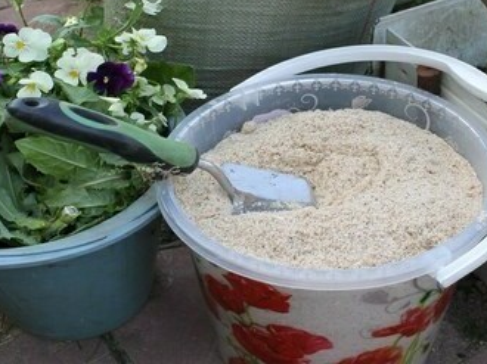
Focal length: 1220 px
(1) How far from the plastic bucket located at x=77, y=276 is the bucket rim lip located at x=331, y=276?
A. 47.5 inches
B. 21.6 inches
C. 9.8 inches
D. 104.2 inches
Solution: C
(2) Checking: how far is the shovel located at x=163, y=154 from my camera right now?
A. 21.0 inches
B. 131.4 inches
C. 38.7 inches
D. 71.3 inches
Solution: C
